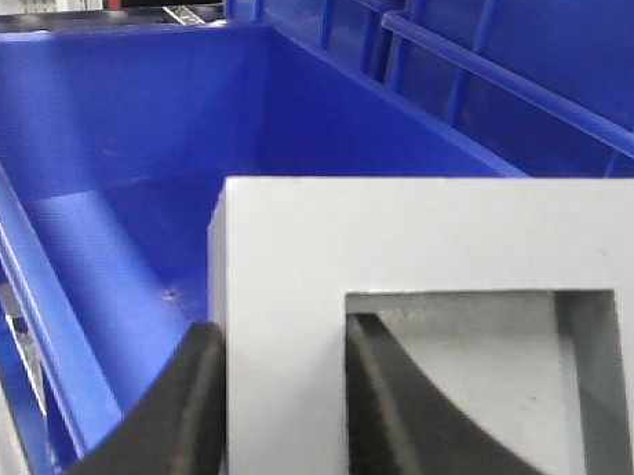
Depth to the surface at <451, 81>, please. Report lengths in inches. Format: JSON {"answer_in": 28.8}
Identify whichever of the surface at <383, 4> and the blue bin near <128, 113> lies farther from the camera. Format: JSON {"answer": "surface at <383, 4>"}
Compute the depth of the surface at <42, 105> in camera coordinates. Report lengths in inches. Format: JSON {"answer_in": 23.6}
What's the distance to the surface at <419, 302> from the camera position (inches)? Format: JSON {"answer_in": 4.7}
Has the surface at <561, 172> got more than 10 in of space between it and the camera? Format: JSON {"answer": true}
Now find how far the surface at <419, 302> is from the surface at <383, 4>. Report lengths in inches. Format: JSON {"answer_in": 29.7}
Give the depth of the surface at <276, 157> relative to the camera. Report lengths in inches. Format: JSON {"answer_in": 28.7}
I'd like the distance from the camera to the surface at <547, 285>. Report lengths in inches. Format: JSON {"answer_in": 4.5}
